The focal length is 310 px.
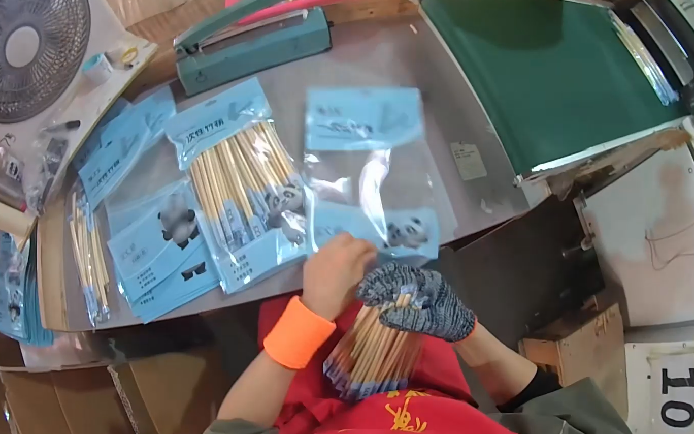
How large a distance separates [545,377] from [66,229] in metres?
0.854

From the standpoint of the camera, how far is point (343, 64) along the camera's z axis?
0.541m

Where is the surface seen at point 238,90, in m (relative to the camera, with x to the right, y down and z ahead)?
(-0.200, -0.230, 0.518)

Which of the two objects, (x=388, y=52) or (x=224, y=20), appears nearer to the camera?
(x=224, y=20)

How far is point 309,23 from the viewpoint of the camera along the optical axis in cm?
49.6

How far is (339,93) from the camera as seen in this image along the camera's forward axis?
0.514m

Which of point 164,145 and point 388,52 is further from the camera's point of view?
point 388,52

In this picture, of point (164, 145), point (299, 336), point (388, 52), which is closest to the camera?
point (299, 336)

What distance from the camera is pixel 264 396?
1.038 feet

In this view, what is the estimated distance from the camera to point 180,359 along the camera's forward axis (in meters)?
0.611

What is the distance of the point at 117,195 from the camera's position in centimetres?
46.3

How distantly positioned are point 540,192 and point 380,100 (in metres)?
0.311

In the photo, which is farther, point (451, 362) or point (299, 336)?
point (451, 362)

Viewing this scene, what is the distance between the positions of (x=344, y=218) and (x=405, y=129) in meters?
0.181

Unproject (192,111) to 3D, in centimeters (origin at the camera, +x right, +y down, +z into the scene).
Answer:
(-27.8, -18.5, 49.0)

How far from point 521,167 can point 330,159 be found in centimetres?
28.9

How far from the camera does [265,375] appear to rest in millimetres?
321

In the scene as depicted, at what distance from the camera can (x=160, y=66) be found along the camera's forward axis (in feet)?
1.663

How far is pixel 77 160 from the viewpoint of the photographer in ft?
1.606

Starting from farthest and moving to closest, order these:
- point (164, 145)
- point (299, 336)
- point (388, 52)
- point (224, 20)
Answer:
point (388, 52)
point (164, 145)
point (224, 20)
point (299, 336)

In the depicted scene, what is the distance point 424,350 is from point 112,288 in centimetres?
53.4

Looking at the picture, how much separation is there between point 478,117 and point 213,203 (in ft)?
1.560

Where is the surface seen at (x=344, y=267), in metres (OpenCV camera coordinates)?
(-0.003, 0.058, 0.358)
